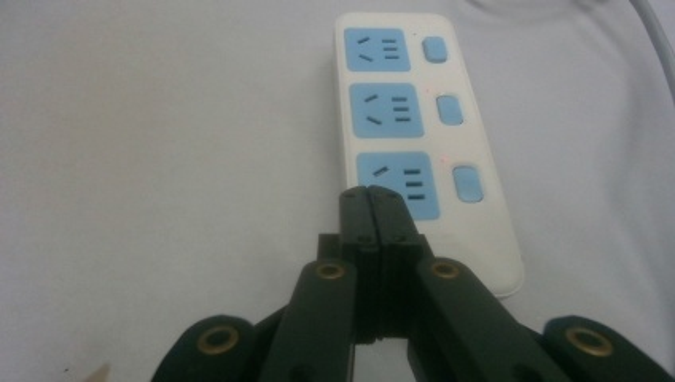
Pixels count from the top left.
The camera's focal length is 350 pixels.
**Question:** 4 inches — is the power strip located at 414,120 closer than that to the camera? Answer yes or no.
**Answer:** No.

**Question:** Say how far the spot at pixel 115,269 is from the power strip located at 414,120. (Unit: inches)
**Answer:** 6.2 inches.

**Question:** please estimate depth for the spot at pixel 608,86
(Unit: inches)
**Answer:** 9.2 inches.

**Question:** Please report the distance between the lens and the spot at pixel 236,116. (Unit: inches)
**Answer:** 7.9 inches.

**Question:** Given the spot at pixel 115,269 and the spot at pixel 354,31, return the one closer to the camera.
**Answer:** The spot at pixel 115,269.

**Question:** Find the depth of the spot at pixel 27,132. (Unit: inches)
**Answer:** 7.3 inches.

**Question:** depth from camera for the spot at pixel 599,250
(Unit: inches)
**Answer:** 7.1 inches.

